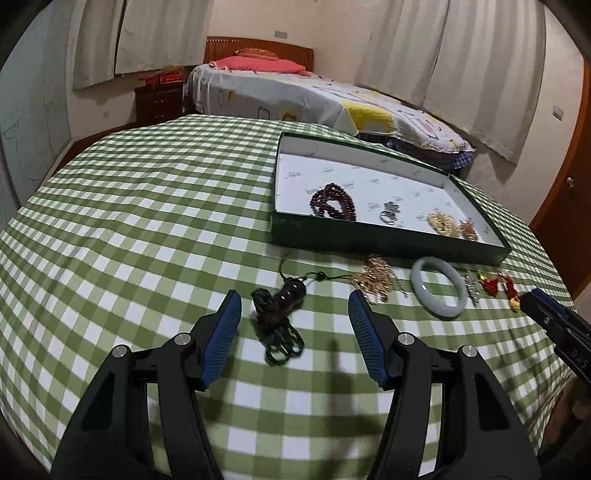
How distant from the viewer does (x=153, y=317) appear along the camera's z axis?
12.4 cm

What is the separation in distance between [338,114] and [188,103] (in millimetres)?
2024

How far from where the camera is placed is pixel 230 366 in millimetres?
114

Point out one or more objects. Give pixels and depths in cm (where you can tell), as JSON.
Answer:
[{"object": "dark green tray", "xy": [384, 247], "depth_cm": 19.7}, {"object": "dark red bead bracelet", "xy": [332, 201]}, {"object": "silver ring", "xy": [390, 216]}, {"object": "cord", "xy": [284, 299]}, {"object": "gold chain", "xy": [375, 279]}]

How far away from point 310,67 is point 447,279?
307.7 cm

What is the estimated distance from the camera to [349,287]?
17.3cm

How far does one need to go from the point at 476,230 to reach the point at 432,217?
11.8 cm

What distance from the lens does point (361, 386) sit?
11.6 cm

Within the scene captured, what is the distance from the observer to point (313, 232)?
0.595 feet

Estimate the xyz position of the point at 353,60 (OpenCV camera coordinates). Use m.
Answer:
(0.629, -1.943, 1.859)

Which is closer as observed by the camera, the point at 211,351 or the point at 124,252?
the point at 211,351

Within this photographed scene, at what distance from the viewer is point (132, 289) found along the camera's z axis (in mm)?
133

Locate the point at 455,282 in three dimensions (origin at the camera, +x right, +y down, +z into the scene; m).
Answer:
(0.166, 0.046, 0.191)

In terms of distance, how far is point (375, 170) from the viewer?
1.179 feet

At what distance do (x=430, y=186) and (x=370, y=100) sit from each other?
0.72 m

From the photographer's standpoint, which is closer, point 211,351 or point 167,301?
point 211,351

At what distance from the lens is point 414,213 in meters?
0.28

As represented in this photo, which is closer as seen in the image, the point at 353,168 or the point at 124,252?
the point at 124,252
